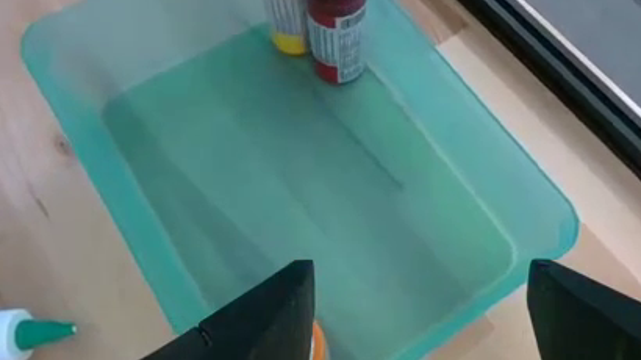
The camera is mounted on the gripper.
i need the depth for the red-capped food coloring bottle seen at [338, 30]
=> About 0.290 m
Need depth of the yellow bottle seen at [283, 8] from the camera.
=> About 0.309 m
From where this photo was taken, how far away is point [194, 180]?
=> About 0.324 m
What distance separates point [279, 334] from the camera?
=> About 0.076 m
